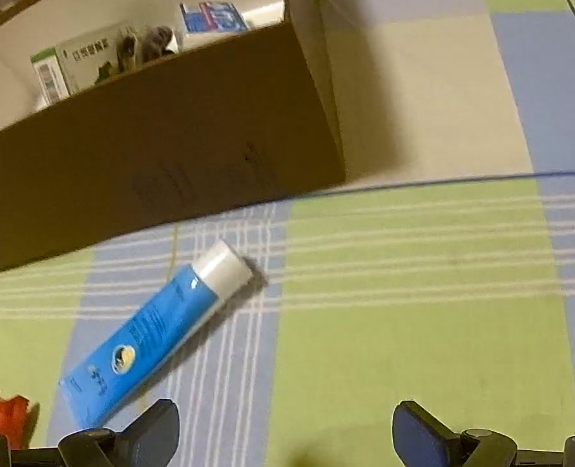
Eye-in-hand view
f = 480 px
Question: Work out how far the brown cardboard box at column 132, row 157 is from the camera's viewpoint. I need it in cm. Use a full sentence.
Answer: The z-distance from the camera to the brown cardboard box at column 132, row 157 is 25.8 cm.

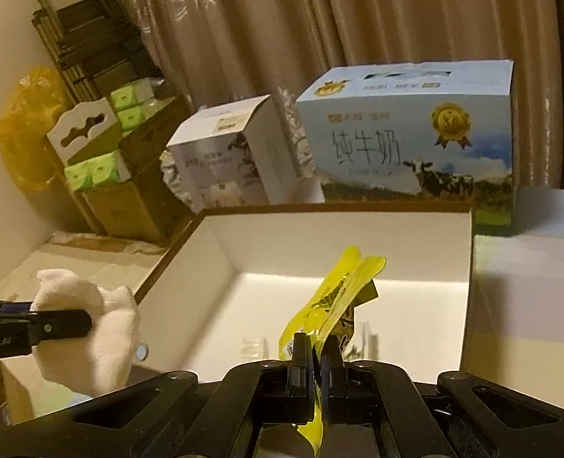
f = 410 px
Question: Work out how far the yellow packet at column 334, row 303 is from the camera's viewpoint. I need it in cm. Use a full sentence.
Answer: The z-distance from the camera to the yellow packet at column 334, row 303 is 13.6 cm.

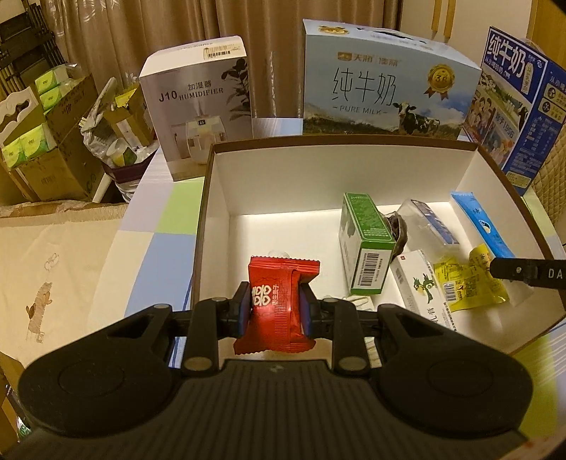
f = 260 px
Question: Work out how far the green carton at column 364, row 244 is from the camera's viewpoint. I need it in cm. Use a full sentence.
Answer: The z-distance from the camera to the green carton at column 364, row 244 is 19.8 cm.

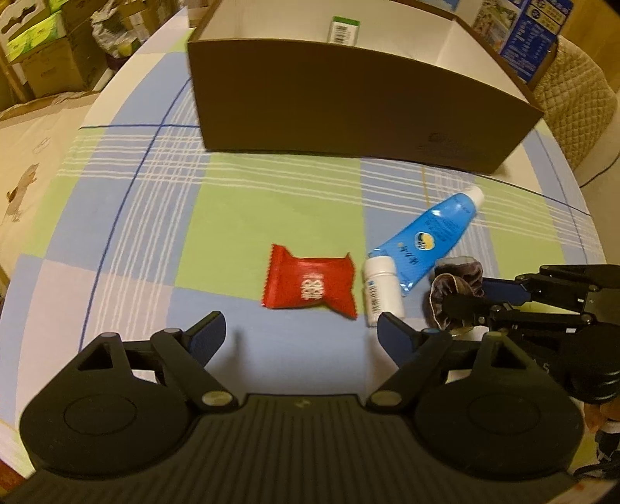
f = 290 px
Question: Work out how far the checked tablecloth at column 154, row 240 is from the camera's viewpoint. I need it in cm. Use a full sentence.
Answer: The z-distance from the camera to the checked tablecloth at column 154, row 240 is 21.4 cm.

